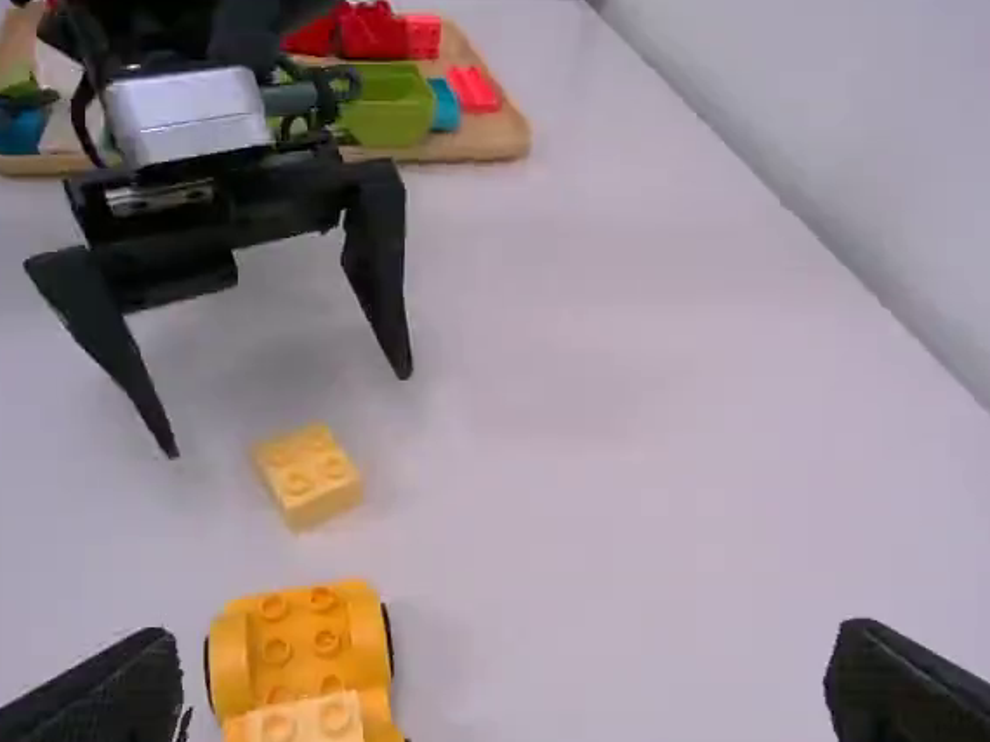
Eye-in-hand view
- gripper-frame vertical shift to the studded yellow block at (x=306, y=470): Down by 7.0 centimetres.
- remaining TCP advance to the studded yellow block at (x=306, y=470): 16.9 centimetres.
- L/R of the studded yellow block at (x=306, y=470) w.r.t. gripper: Left.
